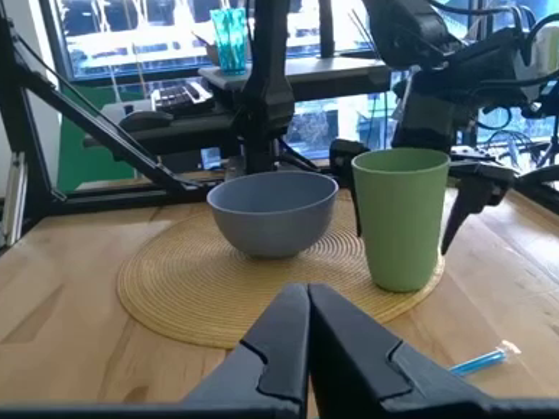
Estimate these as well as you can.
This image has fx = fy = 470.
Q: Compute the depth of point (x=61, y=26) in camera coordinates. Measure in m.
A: 3.231 meters
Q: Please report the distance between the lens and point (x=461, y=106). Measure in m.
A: 0.472 meters
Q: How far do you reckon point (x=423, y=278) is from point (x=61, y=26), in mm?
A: 3512 millimeters
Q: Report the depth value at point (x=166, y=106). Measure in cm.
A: 115.6 centimeters
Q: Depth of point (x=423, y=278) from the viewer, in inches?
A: 16.9 inches
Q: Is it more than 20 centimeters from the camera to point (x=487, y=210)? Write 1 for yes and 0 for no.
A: 1
